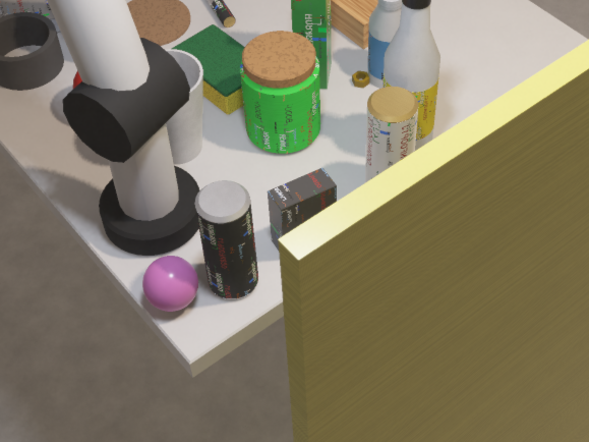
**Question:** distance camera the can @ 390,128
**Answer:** approx. 1038 mm

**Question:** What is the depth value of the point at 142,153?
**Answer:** approx. 1006 mm

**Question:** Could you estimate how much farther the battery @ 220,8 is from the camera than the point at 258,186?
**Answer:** approx. 174 mm

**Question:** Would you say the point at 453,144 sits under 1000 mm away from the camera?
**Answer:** yes

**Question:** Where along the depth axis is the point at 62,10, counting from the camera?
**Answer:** approx. 888 mm

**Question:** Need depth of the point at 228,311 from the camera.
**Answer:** approx. 1049 mm

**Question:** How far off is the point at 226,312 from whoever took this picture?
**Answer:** approx. 1048 mm

